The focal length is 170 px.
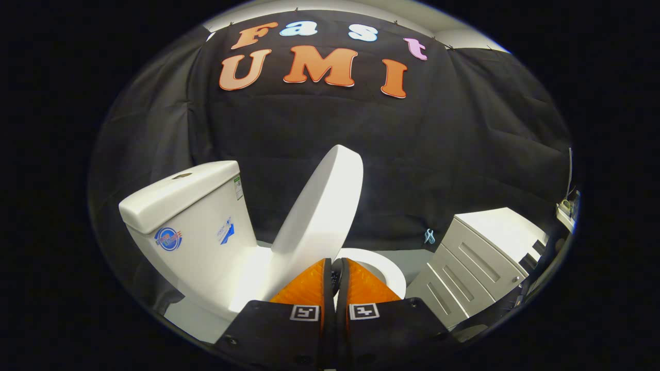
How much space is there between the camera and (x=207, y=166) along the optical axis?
325mm

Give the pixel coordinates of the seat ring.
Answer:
(383, 268)

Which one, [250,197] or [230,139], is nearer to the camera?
[230,139]

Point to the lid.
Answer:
(319, 206)

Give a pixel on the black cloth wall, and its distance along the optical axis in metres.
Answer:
(438, 154), 1.033 metres

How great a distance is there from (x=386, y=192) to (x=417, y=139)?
1.544 ft

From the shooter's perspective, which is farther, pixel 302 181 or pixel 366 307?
pixel 302 181

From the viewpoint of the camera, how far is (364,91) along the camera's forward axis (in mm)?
820

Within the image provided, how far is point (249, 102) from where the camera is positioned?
763mm

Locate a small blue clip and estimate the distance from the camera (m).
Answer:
(429, 236), 1.348 m

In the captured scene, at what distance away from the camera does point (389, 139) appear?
961 millimetres

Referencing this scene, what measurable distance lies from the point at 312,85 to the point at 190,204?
0.920 metres

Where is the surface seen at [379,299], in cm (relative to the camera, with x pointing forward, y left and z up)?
(7.8, -2.6, -7.3)

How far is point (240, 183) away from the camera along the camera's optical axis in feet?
1.451

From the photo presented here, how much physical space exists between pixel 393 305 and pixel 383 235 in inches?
50.53

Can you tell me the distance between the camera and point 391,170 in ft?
3.416

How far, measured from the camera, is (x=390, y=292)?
84 mm

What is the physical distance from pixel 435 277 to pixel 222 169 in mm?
844

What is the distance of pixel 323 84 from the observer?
773 millimetres

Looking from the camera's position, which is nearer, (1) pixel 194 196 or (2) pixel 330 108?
(1) pixel 194 196

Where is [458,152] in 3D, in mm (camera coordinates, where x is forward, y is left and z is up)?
(1028, -961, 355)
